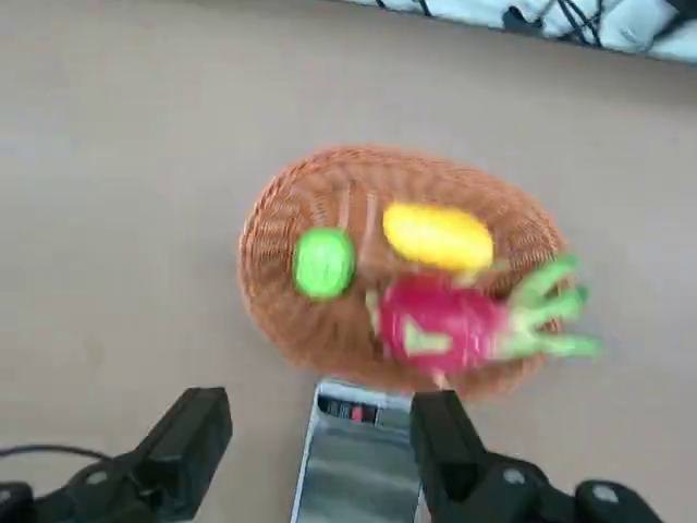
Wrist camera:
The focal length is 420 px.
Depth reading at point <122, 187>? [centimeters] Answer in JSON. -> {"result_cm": 49.5}
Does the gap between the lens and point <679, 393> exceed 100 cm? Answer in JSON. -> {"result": false}
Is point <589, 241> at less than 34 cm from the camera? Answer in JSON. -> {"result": false}
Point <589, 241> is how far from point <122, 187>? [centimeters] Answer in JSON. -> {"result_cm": 55.2}
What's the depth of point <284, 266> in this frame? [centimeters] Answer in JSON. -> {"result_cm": 48.9}
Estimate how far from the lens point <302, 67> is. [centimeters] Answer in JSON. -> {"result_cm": 47.7}
